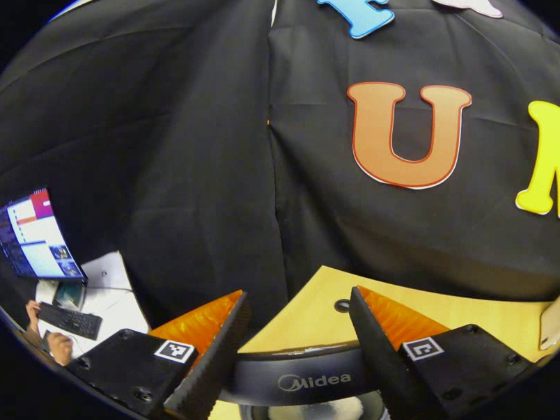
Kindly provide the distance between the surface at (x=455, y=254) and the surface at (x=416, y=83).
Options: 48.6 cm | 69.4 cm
48.6 cm
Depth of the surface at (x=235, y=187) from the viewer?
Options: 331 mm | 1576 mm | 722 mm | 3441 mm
722 mm
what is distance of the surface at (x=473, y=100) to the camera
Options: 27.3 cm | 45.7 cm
27.3 cm
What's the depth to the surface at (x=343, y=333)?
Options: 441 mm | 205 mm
441 mm
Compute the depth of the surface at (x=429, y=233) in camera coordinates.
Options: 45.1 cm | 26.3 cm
45.1 cm
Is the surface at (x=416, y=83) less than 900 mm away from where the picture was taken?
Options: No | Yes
Yes
